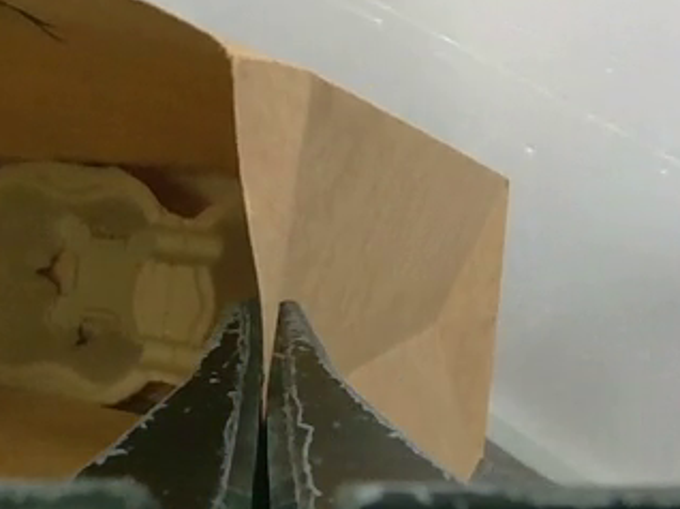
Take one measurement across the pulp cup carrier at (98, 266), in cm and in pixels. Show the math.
True span ≈ 7.7 cm
Edges: (86, 398), (108, 168)
Apparent span = sqrt((108 - 86)^2 + (398 - 168)^2) = 231 px
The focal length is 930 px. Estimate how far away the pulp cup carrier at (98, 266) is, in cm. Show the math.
Depth = focal length * true span / apparent span = 930 * 7.7 / 231 = 31.0 cm
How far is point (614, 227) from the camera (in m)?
0.534
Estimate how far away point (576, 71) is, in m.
0.504
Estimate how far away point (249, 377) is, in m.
0.108
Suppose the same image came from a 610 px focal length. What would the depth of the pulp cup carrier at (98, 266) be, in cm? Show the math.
Depth = focal length * true span / apparent span = 610 * 7.7 / 231 = 20.3 cm
